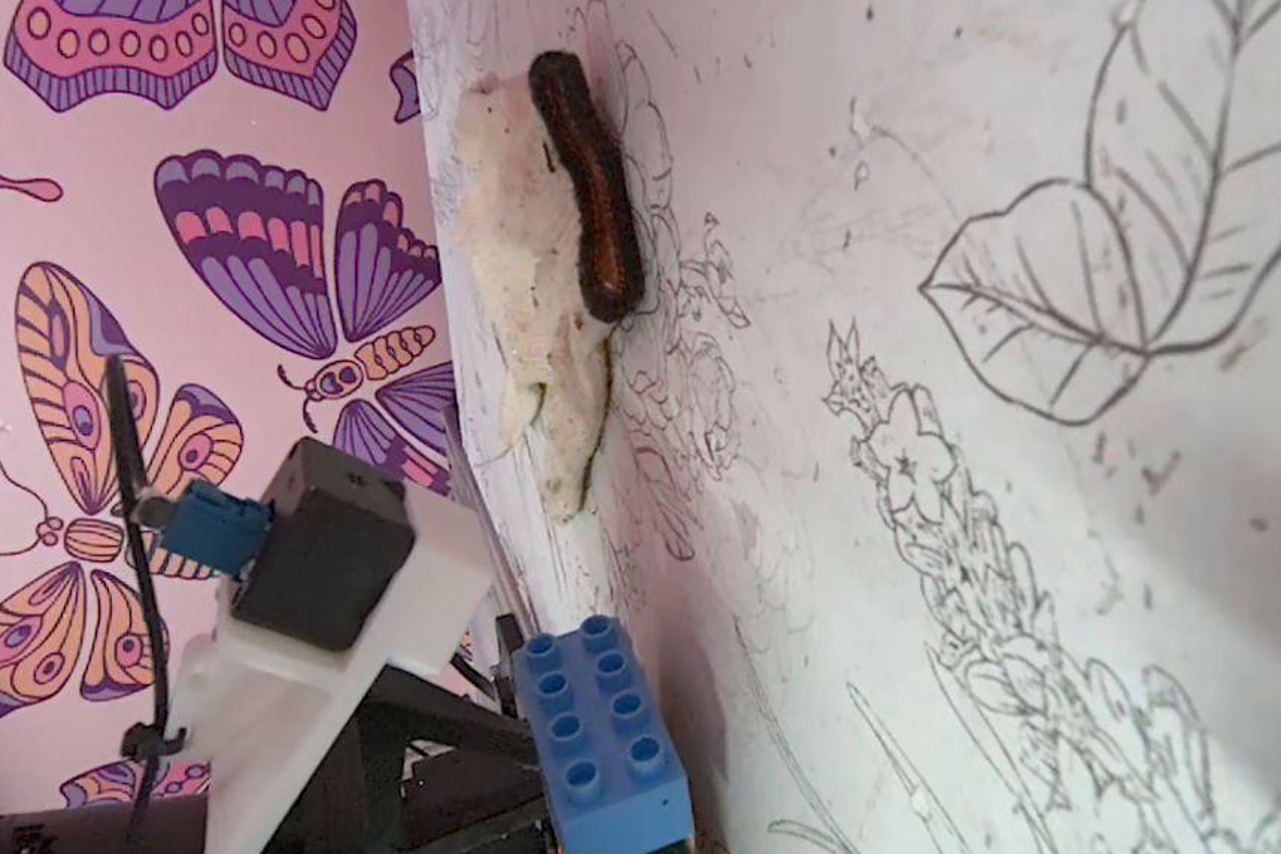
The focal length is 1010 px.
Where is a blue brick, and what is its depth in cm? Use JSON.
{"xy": [615, 777], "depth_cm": 24.8}
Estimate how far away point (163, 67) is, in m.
0.572
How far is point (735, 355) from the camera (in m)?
0.203
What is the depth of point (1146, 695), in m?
0.111
